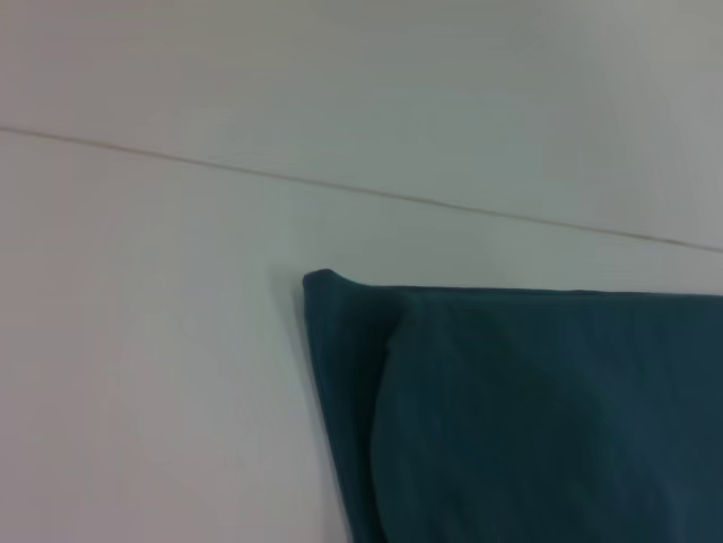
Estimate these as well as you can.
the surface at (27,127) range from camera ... 11 inches
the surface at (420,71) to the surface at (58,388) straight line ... 12 inches
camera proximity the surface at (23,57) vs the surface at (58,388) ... the surface at (58,388)
